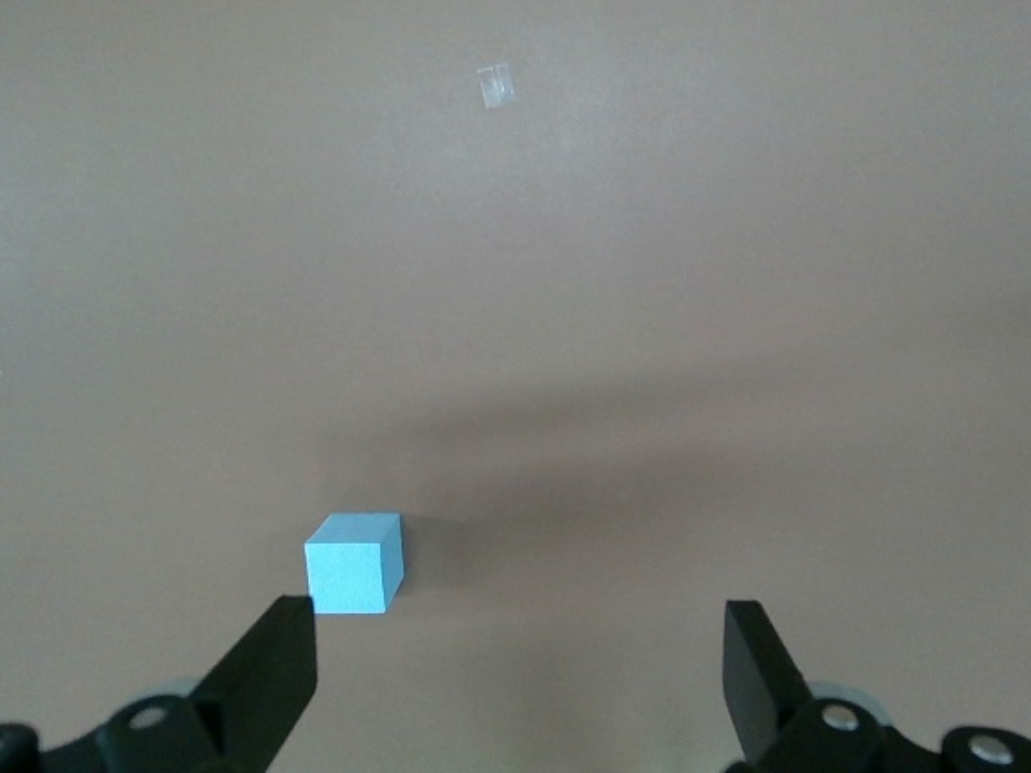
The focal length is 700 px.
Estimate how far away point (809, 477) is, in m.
0.596
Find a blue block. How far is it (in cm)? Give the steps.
Pixel: (355, 571)
Edges: (354, 513), (354, 612)
Apparent size = 612 - 513 = 99 px
Real size ~ 8.0 cm
Depth = focal length * real size / apparent size = 700 * 8.0 / 99 = 56.6 cm
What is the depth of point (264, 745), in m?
0.124
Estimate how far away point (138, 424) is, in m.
0.585
